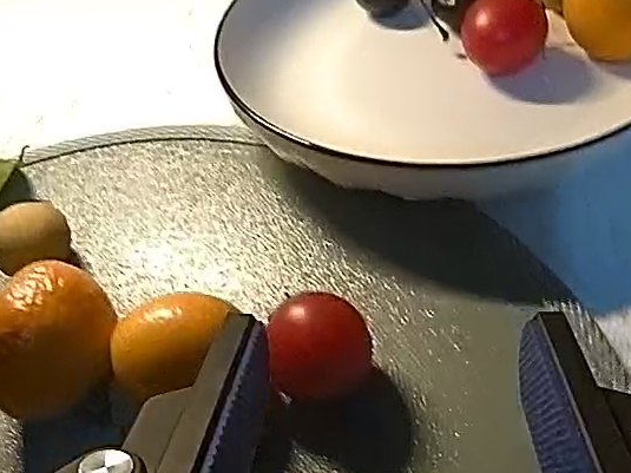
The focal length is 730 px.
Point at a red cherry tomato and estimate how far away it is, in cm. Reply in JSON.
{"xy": [315, 335], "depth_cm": 16.5}
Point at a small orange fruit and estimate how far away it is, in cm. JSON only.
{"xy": [52, 319], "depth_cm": 16.0}
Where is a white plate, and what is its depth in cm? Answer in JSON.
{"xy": [374, 106], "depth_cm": 26.0}
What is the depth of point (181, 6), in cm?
34.6
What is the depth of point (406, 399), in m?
0.18
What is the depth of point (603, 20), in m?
0.24
